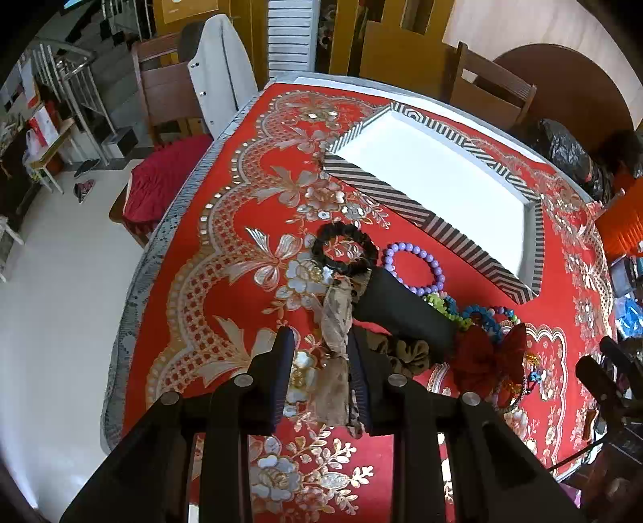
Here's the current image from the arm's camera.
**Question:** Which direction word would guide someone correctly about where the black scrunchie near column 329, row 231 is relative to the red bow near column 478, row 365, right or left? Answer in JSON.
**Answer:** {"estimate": "left"}

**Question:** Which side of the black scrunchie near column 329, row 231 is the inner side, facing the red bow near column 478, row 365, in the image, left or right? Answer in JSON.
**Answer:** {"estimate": "right"}

